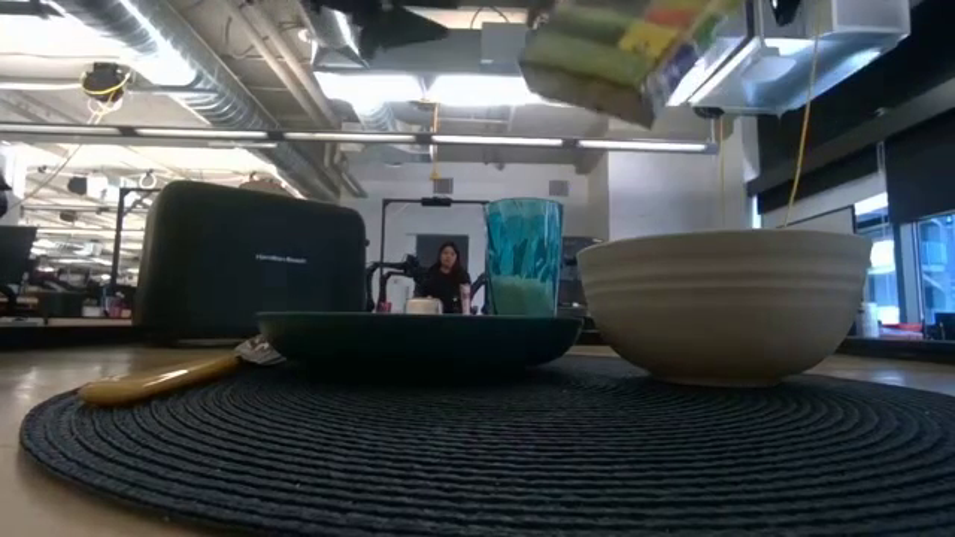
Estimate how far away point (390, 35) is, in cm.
54.8
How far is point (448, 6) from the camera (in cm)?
51.0
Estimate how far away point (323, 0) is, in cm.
50.1
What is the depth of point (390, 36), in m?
0.55
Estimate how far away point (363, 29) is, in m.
0.56
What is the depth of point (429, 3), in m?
0.50
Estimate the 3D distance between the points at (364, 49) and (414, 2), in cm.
10.4
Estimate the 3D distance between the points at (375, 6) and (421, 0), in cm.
7.2
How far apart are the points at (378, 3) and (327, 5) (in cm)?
5.4
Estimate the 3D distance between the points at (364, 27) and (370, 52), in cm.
2.8
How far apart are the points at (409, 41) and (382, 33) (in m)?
0.03
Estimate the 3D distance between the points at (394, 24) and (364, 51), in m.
0.05
